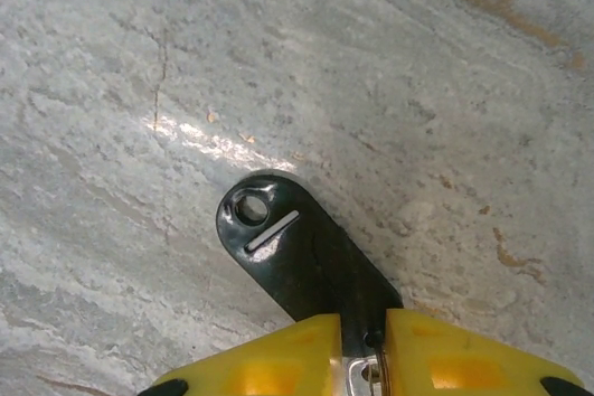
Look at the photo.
straight-line distance the black key tag near (292, 246) to the small silver key near (364, 386) - 1.7 in.
range to the small silver key near (364, 386) - 4.1 in.
est. length of the black key tag near (292, 246) - 1.8 in.
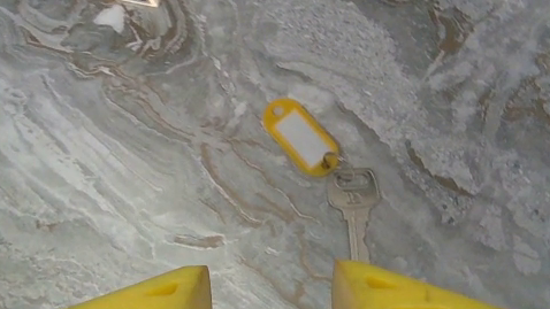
straight-line distance the yellow tag near (300, 136) to the silvery key near (354, 205) - 1.7 in.
range to the silvery key near (354, 205) - 8.5 in.
est. length of the yellow tag near (300, 136) - 1.9 in.
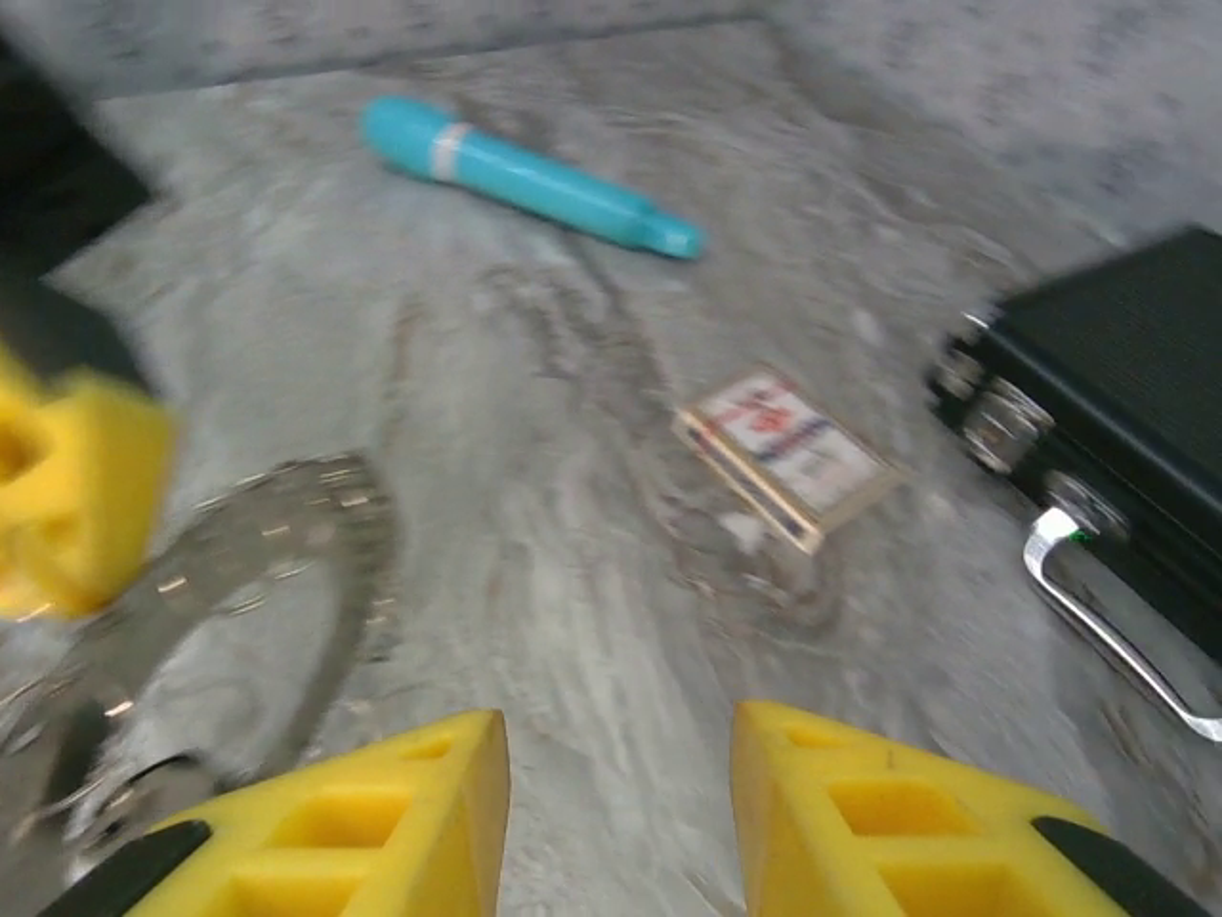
straight-line distance the black case near (1127, 392) to the teal pen near (526, 182) - 13.4 in.
range to the black case near (1127, 392) - 12.5 in.
est. length of the teal pen near (526, 182) - 9.3 in.
